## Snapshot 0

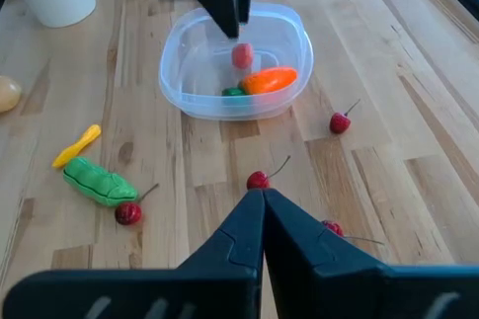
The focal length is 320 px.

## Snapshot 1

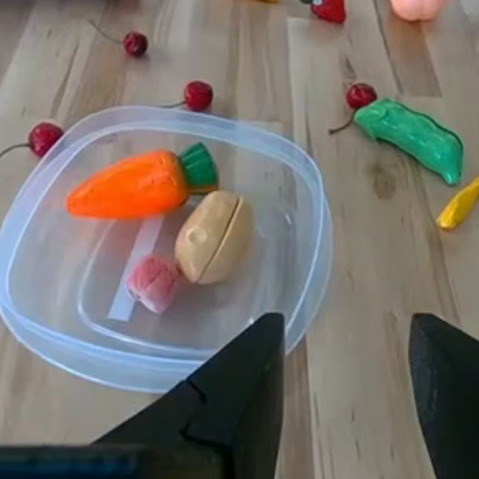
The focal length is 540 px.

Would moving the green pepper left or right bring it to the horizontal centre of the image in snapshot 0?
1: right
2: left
1
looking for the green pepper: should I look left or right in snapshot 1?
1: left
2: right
2
